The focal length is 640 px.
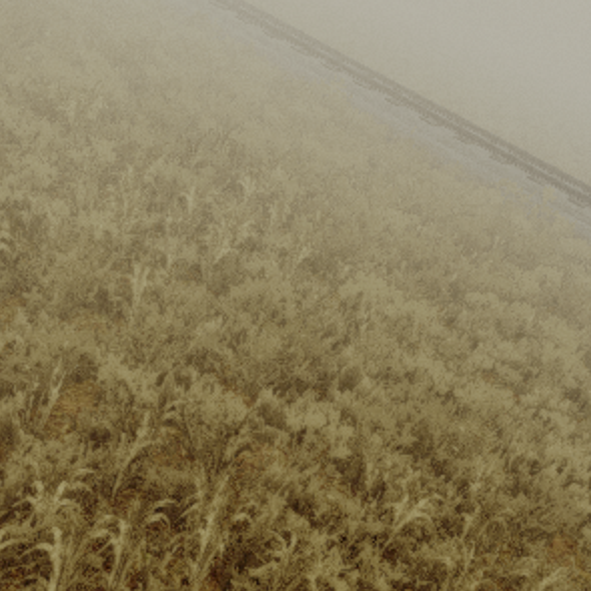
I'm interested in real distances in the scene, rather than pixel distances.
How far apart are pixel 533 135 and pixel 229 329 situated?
2085 cm

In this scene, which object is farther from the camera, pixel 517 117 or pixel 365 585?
pixel 517 117

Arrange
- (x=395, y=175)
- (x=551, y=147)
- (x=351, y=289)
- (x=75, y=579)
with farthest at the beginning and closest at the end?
1. (x=551, y=147)
2. (x=395, y=175)
3. (x=351, y=289)
4. (x=75, y=579)

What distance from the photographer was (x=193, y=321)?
604 cm

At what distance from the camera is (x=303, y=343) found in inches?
224

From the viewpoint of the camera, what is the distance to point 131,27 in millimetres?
14315

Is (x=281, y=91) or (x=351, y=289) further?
(x=281, y=91)

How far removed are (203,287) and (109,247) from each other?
4.41 feet

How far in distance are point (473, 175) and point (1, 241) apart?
11.2 metres

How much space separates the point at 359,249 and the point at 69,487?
529 cm

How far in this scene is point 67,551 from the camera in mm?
3365

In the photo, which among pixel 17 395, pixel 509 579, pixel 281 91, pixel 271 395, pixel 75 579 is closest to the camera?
pixel 75 579

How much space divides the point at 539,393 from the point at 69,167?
6009 mm

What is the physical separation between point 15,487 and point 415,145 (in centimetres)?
1294

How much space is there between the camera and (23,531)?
3.48m

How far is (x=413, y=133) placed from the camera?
51.0 feet

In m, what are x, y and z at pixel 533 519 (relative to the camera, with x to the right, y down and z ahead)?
(1.90, 1.78, 4.82)

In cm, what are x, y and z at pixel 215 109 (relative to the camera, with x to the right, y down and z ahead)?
(-124, -298, 1077)

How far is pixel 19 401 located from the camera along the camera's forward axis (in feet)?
14.3

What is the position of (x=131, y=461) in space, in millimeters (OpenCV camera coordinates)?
(-1027, 1068, 4125)

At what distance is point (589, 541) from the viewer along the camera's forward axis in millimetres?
5105
